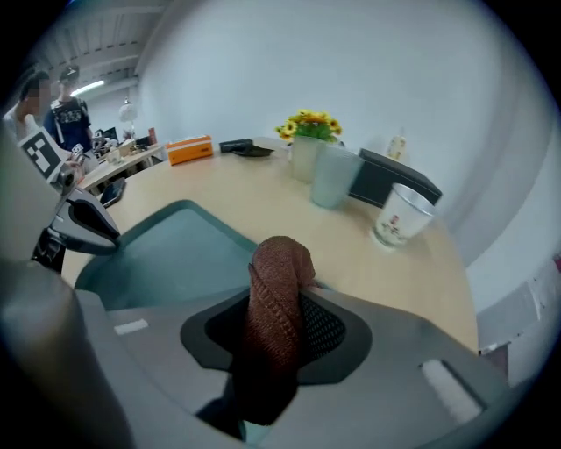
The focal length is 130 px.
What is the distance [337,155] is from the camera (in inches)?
6.88

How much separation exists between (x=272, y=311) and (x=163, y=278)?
0.139 m

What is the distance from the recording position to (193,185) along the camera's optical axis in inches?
10.50

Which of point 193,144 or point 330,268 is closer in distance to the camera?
point 330,268

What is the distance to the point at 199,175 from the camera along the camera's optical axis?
305 mm

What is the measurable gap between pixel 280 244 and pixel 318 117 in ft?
1.266

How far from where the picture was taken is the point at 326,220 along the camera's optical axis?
8.45 inches

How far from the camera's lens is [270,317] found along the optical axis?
68 millimetres

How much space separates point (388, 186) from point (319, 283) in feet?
0.840

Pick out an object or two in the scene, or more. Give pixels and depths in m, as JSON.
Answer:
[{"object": "cloth", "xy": [278, 281], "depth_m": 0.088}, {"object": "tray", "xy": [166, 254], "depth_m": 0.138}]

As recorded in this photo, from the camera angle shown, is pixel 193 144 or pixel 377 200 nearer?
pixel 377 200

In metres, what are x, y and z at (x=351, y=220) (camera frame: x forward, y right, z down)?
(0.220, 0.128, -0.001)

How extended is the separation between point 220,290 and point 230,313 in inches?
2.56

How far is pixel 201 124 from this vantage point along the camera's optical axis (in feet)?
3.360

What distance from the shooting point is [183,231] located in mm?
170

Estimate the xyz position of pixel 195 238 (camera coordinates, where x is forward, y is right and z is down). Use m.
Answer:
(0.164, -0.117, 0.023)

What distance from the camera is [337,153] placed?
7.38 inches

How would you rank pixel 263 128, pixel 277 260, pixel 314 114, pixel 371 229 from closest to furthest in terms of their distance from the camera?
pixel 277 260, pixel 371 229, pixel 314 114, pixel 263 128
